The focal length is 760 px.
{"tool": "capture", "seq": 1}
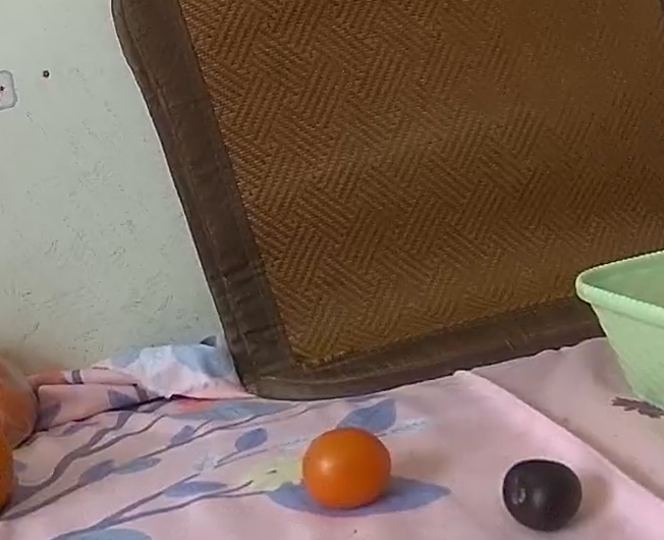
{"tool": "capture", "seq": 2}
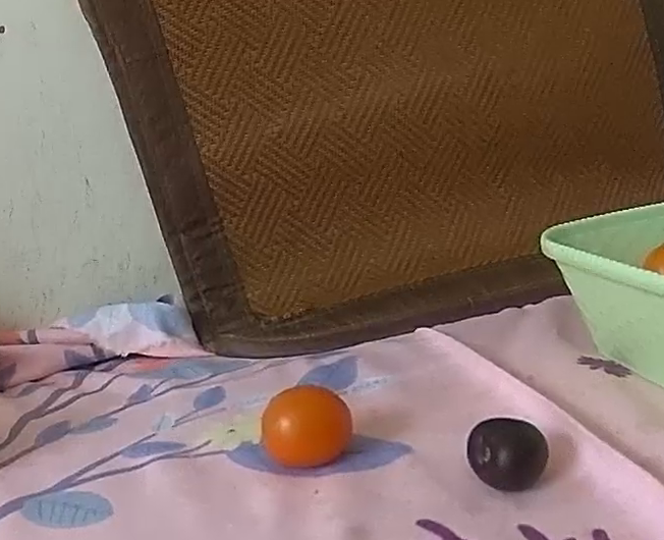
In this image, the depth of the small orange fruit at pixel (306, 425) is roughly 26.3 cm.
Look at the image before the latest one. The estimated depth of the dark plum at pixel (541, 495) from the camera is 22.7 cm.
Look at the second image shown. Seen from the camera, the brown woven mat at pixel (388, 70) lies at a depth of 47.2 cm.
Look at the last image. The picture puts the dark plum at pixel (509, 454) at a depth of 22.7 cm.
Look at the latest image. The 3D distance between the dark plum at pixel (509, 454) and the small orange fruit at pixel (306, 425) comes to 7.4 cm.
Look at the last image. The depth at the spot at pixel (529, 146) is 49.6 cm.
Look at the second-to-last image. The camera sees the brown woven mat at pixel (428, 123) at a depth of 48.1 cm.
